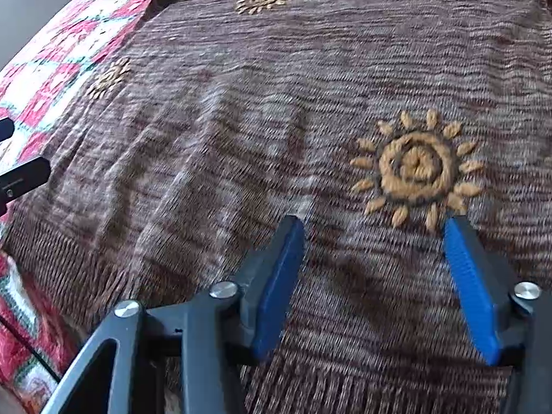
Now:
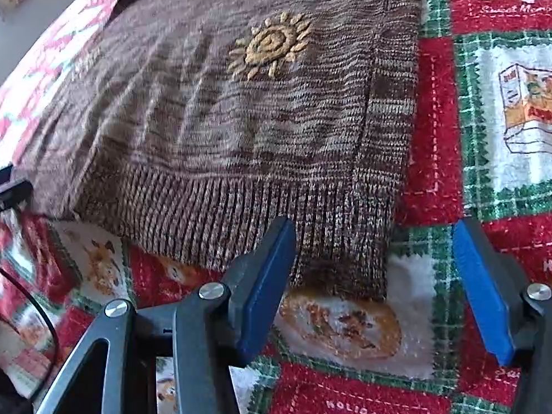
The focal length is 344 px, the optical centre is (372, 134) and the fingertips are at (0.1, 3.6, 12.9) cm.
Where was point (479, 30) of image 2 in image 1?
out of view
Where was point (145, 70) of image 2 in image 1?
[206, 147]
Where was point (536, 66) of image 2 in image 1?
out of view
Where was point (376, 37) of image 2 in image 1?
out of view
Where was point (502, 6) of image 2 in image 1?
out of view
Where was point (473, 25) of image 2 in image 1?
out of view
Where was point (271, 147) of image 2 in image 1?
[444, 350]
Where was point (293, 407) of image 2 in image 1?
out of view
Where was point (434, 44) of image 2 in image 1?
out of view
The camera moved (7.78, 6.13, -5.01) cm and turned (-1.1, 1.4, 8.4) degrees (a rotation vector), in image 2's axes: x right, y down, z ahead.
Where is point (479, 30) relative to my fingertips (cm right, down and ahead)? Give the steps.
In image 1: out of view, so can't triangulate
Depth ≈ 16.8 cm
Right of the camera ≈ 5.6 cm
Down from the camera ≈ -5.5 cm
Offset = (right, down, depth) - fingertips = (5.6, -5.5, 16.8) - (0.1, 3.6, 12.9) = (5.5, -9.1, 3.9) cm
Between the fingers? no
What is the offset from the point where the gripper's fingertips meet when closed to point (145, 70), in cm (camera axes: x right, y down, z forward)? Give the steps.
In image 1: (206, 147)
Lens distortion: too large to triangulate
Depth ≈ 20.1 cm
Right of the camera ≈ -16.0 cm
Down from the camera ≈ -4.5 cm
Offset = (right, down, depth) - fingertips = (-16.0, -4.5, 20.1) - (0.1, 3.6, 12.9) = (-16.1, -8.1, 7.2) cm
Between the fingers? no
